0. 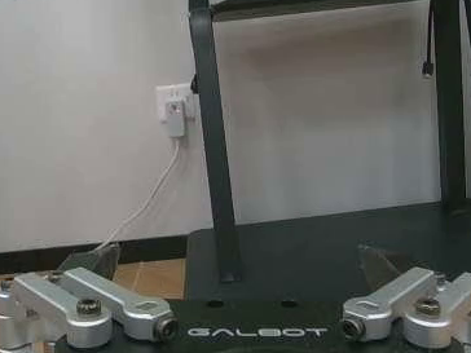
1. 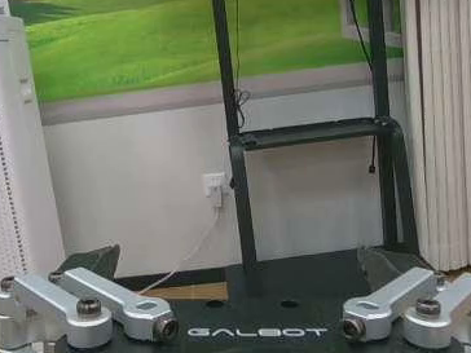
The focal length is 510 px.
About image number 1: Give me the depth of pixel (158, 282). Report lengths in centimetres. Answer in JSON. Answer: {"value_cm": 198.8}
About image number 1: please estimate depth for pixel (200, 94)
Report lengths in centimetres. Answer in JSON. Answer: {"value_cm": 184.0}
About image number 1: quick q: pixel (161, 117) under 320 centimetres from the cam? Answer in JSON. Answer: {"value": true}
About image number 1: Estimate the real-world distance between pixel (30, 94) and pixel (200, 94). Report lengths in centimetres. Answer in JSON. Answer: {"value_cm": 60.0}
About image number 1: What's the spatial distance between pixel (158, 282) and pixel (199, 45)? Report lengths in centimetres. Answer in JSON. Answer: {"value_cm": 91.7}
